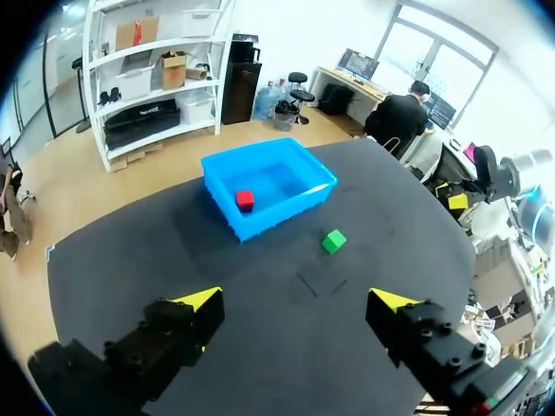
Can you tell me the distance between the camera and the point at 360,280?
0.335m

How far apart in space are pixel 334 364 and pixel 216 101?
6.191 ft

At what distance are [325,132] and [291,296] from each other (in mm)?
2291

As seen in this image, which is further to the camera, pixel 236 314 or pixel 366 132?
pixel 366 132

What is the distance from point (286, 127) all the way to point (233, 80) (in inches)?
30.44

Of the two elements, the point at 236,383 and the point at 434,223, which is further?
the point at 434,223

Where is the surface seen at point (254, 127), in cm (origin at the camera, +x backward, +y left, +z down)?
(-198.0, 25.0, -84.9)

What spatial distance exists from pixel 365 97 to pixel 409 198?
264.9cm

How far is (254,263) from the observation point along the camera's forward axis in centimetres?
32.0

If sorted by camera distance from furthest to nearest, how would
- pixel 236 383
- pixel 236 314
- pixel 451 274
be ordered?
pixel 451 274
pixel 236 314
pixel 236 383

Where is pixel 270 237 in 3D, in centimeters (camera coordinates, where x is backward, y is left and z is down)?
(-35.9, 1.2, 5.3)

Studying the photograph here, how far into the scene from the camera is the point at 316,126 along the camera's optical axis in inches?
90.27

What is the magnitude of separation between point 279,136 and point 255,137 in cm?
25.3

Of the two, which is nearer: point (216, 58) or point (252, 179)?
point (252, 179)

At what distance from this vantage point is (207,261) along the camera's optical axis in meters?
0.306

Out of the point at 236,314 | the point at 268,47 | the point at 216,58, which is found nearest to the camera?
the point at 236,314

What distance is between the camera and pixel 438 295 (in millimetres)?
334

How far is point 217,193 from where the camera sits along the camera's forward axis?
1.100ft

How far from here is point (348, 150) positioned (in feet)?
2.116

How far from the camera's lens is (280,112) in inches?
75.24

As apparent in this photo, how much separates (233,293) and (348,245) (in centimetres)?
24.1

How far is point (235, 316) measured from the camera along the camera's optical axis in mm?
256

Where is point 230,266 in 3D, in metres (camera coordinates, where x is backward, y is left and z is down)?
(-0.308, 0.078, 0.094)
